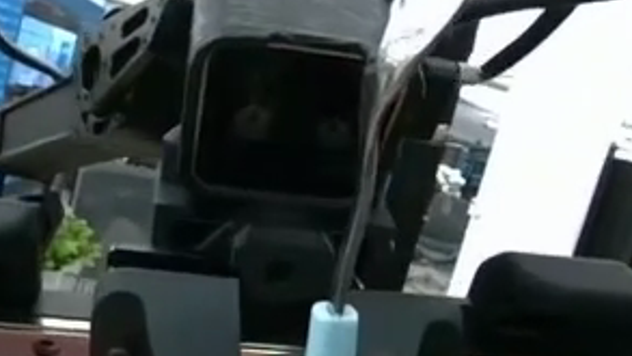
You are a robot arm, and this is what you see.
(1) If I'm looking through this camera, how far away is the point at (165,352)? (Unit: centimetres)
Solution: 13.0 cm
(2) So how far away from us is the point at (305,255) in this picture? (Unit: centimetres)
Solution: 16.5 cm
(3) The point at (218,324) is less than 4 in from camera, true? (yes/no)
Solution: no
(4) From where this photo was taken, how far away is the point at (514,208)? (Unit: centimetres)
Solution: 434.4 cm
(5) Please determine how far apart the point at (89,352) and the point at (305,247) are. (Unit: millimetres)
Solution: 55 mm
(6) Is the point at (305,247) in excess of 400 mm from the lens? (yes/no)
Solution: no
